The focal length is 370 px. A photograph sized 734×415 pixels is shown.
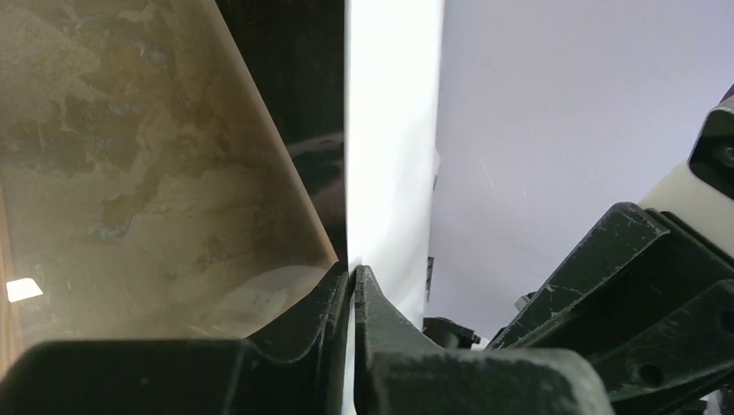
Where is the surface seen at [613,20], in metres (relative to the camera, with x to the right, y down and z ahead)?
(0.396, -0.314, 0.605)

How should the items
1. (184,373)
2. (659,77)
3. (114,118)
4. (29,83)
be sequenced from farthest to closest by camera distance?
(659,77) → (114,118) → (29,83) → (184,373)

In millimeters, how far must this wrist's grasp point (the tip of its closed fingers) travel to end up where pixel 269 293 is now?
209

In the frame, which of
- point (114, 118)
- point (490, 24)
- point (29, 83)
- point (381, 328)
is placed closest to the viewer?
point (381, 328)

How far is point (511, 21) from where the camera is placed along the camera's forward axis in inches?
26.50

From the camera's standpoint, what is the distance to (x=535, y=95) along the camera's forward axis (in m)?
0.669

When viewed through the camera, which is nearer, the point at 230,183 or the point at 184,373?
the point at 184,373

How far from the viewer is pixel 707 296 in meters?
0.134

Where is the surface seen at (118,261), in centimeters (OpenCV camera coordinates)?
(-14.5, 2.9, 20.9)

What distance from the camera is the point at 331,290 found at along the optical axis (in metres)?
0.111

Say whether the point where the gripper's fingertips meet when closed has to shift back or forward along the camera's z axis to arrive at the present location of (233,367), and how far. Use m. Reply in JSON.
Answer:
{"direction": "back", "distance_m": 0.115}

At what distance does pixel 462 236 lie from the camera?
758 mm

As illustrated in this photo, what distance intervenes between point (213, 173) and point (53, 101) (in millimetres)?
98

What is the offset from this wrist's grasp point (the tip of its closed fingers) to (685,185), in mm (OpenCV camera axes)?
(142, -35, 8)

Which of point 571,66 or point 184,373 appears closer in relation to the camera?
point 184,373

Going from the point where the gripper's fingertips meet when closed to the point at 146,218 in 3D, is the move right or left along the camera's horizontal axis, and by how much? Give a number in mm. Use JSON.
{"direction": "left", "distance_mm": 127}

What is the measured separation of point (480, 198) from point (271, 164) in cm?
51.6

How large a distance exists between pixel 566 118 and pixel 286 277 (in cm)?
56.4

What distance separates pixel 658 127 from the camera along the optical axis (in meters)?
0.593

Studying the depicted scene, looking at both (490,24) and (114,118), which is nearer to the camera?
(114,118)

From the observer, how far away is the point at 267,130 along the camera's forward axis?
0.989 feet

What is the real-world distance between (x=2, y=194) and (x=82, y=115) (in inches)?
1.95

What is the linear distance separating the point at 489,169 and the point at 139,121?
62.4 cm

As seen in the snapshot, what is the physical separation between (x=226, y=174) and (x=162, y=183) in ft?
0.163

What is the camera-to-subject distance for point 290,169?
1.096ft

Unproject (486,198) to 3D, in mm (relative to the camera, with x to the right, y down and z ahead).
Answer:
(221, -24, 727)

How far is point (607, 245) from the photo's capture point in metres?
0.157
